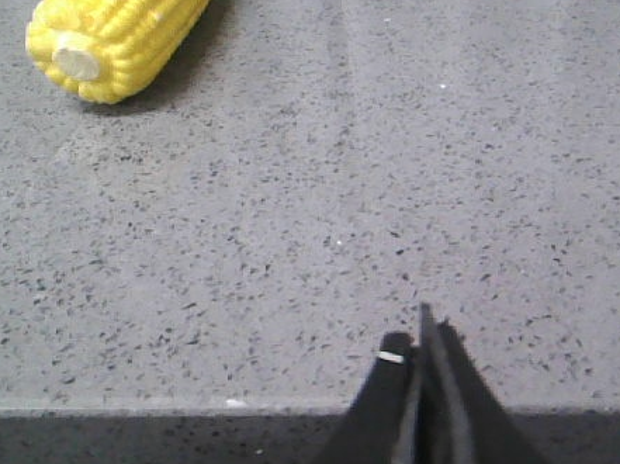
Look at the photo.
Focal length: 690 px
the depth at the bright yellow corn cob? 10.8 inches
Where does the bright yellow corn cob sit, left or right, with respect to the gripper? Left
